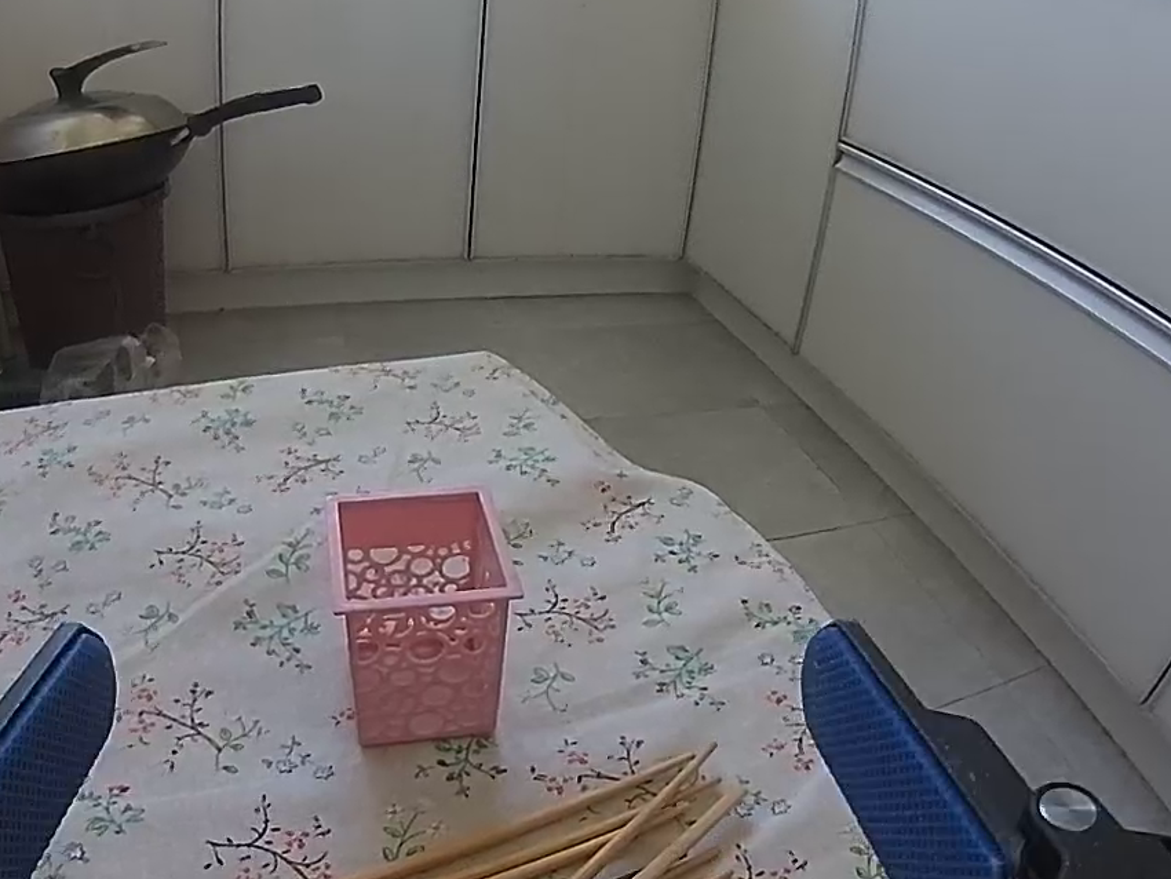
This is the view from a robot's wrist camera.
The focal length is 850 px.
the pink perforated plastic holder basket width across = 3 inches
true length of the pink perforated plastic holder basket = 5 inches
